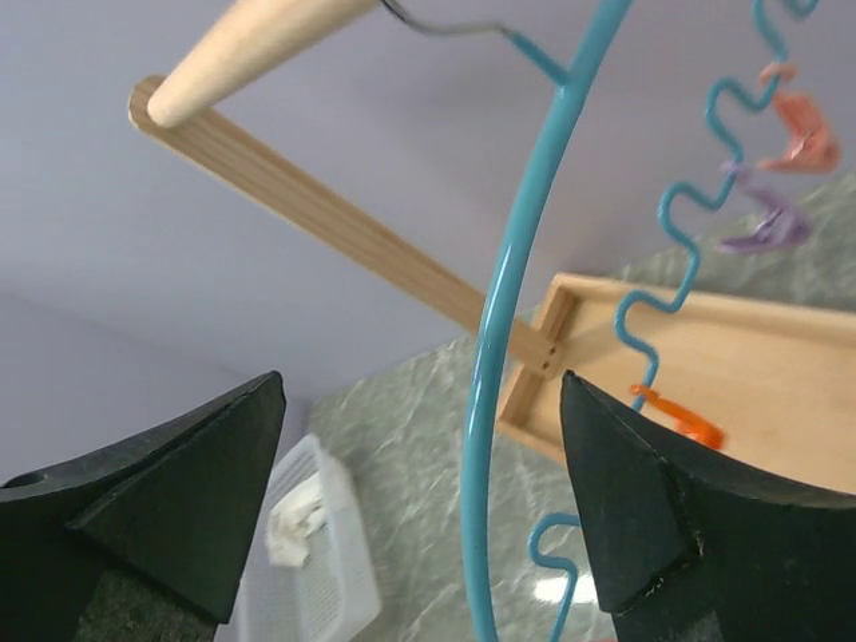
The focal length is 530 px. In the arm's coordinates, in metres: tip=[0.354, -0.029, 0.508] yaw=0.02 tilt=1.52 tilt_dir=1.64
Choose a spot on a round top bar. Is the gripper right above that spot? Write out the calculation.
Round top bar: pixel (256, 32)
Spot straight below the gripper: (835, 589)
Error right in the image ≈ -0.026 m
Error up in the image ≈ 0.137 m
Image right, in the arm's axes = (cos(yaw), sin(yaw)) = (cos(0.02), sin(0.02)) = (1.000, 0.020)
Image up, in the arm's axes = (-sin(yaw), cos(yaw)) = (-0.020, 1.000)
Move = error right × image right + error up × image up = -0.026 × (1.000, 0.020) + 0.137 × (-0.020, 1.000) = (-0.029, 0.136) m
New position = tip + move = (0.354, -0.029) + (-0.029, 0.136) = (0.325, 0.107) m
Length of the move = √((-0.029)² + 0.136²) = 0.139 m
Lined up (within 0.02 m)? 0.139 ≥ 0.02, so no
